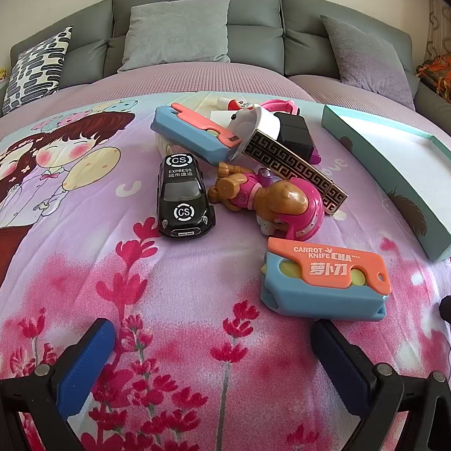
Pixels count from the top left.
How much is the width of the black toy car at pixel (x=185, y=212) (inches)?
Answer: 1.2 in
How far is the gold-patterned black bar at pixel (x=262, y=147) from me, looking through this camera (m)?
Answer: 0.139 m
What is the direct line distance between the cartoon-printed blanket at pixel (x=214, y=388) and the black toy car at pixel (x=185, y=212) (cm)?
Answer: 9.2 cm
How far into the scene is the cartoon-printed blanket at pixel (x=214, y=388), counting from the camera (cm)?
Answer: 8.6 cm
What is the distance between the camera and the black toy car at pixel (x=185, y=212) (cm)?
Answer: 12.8 cm
